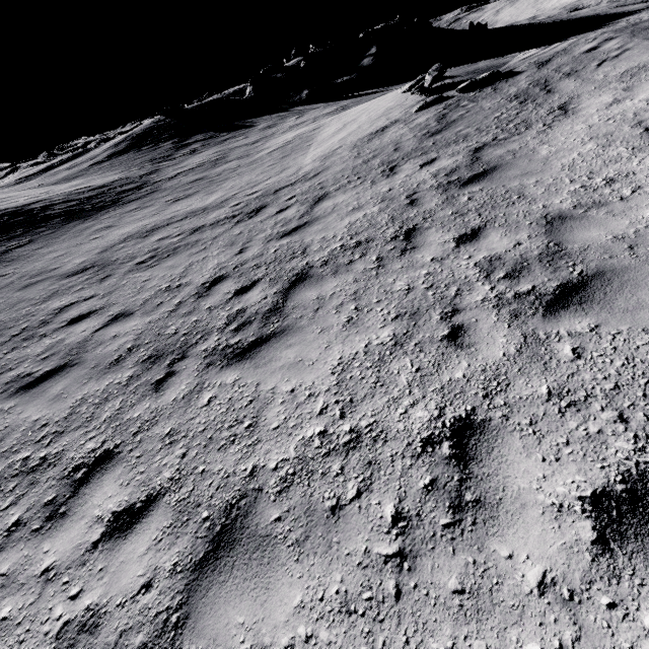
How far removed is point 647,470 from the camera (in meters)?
2.27

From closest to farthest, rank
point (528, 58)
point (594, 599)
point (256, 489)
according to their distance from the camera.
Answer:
1. point (594, 599)
2. point (256, 489)
3. point (528, 58)

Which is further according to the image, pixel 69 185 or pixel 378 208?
pixel 69 185

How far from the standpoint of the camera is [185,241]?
960 cm

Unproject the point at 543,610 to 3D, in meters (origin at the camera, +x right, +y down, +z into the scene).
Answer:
(1.28, 1.68, 1.91)

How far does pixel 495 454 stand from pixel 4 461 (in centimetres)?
600

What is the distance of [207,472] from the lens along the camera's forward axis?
3.35 meters

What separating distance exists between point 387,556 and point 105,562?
2.54 meters

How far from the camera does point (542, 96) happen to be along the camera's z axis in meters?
8.70

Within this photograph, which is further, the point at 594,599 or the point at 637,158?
the point at 637,158

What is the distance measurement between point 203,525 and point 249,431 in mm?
961

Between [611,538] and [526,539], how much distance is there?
49 centimetres

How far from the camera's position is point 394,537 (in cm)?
241

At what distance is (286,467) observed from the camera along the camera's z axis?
3113 millimetres

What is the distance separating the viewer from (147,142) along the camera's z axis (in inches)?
1177

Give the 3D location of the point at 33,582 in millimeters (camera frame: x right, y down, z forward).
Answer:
(-2651, 2355, 2961)

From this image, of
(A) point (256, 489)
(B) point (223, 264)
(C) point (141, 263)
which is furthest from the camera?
(C) point (141, 263)

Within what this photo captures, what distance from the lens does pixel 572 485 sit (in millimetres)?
2336

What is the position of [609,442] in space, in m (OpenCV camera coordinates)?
(2.18, 0.90, 2.47)

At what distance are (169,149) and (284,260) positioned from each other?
25378 millimetres

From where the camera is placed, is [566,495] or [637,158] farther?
[637,158]

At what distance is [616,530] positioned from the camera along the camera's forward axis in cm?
208

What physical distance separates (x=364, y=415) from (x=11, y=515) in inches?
162
